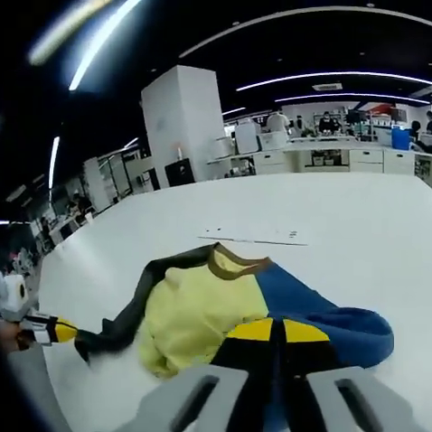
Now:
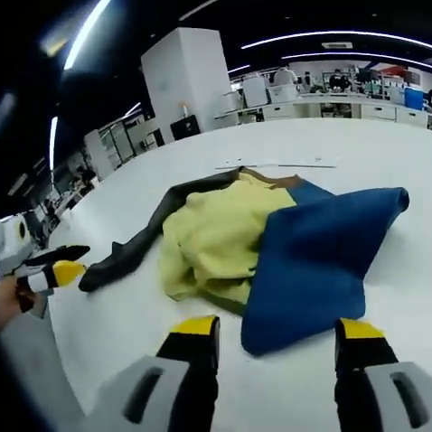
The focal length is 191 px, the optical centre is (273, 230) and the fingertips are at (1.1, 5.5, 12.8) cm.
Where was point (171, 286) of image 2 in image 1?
[150, 366]
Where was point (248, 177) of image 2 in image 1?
[221, 257]
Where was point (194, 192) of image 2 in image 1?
[172, 267]
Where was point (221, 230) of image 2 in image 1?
[186, 336]
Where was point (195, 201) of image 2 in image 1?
[172, 279]
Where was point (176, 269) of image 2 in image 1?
[153, 355]
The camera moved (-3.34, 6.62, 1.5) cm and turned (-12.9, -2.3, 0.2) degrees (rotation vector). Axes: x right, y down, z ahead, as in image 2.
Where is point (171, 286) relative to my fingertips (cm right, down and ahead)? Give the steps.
Match in image 1: (150, 366)
Lens distortion: too large to triangulate
Depth ≈ 16.5 cm
Right of the camera ≈ -10.1 cm
Down from the camera ≈ 5.6 cm
From the fingertips = (right, down, depth) - fingertips = (-10.1, 5.6, 16.5) - (1.1, 5.5, 12.8) = (-11.2, 0.1, 3.7) cm
Between the fingers? no
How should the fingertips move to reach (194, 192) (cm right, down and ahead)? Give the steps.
Match in image 1: (172, 267)
Lens distortion: too large to triangulate
Depth ≈ 30.9 cm
Right of the camera ≈ -13.7 cm
Down from the camera ≈ -6.5 cm
From the fingertips = (right, down, depth) - fingertips = (-13.7, -6.5, 30.9) - (1.1, 5.5, 12.8) = (-14.8, -12.0, 18.1) cm
Between the fingers? no
